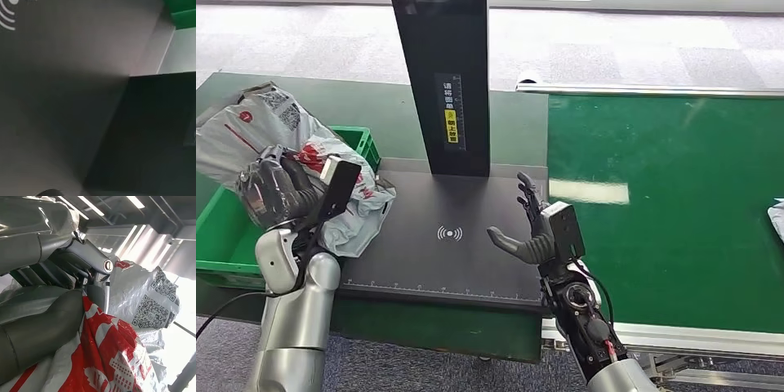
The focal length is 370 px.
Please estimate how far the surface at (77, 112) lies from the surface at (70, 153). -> roughly 4.0 centimetres
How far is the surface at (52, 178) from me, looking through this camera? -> The depth is 32.8 centimetres.
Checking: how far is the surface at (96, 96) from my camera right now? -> Depth: 38.5 centimetres.
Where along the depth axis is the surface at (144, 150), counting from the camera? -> Close to 35.1 centimetres.
